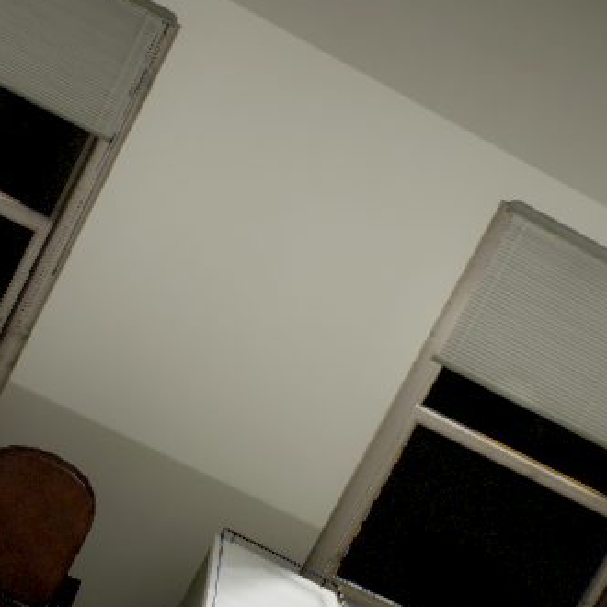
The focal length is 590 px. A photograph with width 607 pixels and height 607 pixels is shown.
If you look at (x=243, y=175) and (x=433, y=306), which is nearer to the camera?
(x=243, y=175)

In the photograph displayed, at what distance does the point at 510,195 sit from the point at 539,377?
699 mm

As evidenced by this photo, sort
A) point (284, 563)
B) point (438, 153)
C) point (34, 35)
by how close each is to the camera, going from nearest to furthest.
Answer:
point (34, 35), point (438, 153), point (284, 563)

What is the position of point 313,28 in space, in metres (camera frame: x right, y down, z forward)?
(0.03, -0.99, 2.09)

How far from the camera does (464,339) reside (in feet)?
7.50

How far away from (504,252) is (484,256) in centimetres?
7

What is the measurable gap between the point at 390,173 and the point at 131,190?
37.6 inches

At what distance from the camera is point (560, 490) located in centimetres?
259

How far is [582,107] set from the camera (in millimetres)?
2264

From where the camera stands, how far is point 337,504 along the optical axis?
7.67ft

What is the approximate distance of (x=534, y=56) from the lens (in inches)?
87.1

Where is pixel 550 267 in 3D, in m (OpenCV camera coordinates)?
(0.91, -0.14, 2.29)

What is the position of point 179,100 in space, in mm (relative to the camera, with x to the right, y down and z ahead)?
(-455, -736, 2059)

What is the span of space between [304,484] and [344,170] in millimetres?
1213

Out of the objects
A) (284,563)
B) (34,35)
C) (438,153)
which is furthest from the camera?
(284,563)

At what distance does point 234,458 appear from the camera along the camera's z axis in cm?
227

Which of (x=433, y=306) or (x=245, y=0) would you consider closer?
(x=245, y=0)

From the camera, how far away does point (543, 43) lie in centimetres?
221

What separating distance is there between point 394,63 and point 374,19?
172 millimetres

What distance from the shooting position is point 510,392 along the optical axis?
2338 millimetres

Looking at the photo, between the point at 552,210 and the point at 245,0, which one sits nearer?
the point at 245,0

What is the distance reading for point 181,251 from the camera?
213 centimetres

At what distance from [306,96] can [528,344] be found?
1247mm
